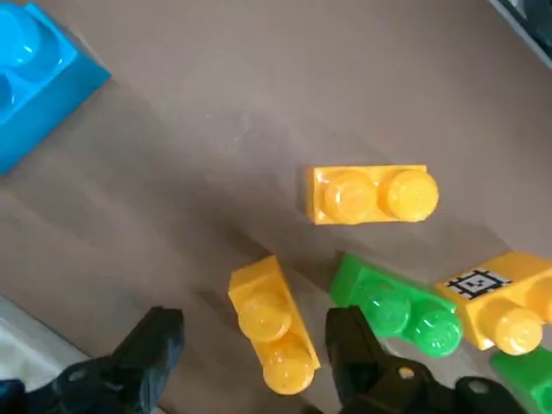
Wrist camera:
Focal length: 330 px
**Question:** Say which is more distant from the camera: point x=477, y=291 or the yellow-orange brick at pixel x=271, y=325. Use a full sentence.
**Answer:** As for point x=477, y=291 and the yellow-orange brick at pixel x=271, y=325, the farther away is point x=477, y=291.

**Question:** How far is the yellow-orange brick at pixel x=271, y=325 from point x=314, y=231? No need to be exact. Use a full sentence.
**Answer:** The distance of the yellow-orange brick at pixel x=271, y=325 from point x=314, y=231 is about 7 centimetres.

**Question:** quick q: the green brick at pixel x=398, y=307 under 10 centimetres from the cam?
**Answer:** no

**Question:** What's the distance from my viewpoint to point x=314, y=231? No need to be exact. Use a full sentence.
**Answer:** The depth of point x=314, y=231 is 22 centimetres.

